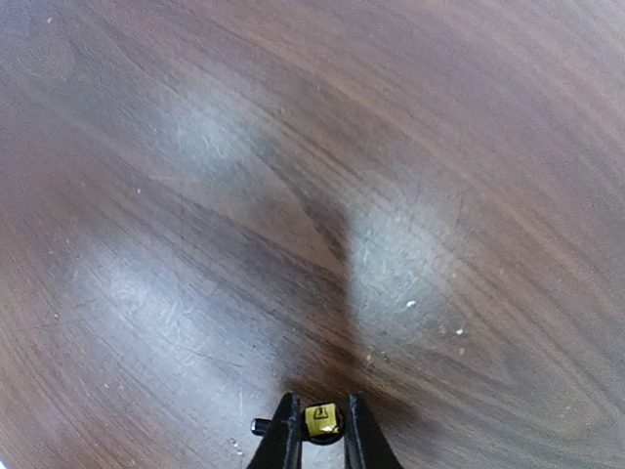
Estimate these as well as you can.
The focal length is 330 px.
point (320, 455) distance from lens	110 millimetres
point (434, 305) distance from lens	112 millimetres
point (333, 103) distance from lens	121 millimetres
point (197, 359) distance from lens	117 millimetres
point (467, 110) distance from lens	117 millimetres
point (512, 39) distance from lens	118 millimetres
point (522, 160) depth (from camera)	113 millimetres
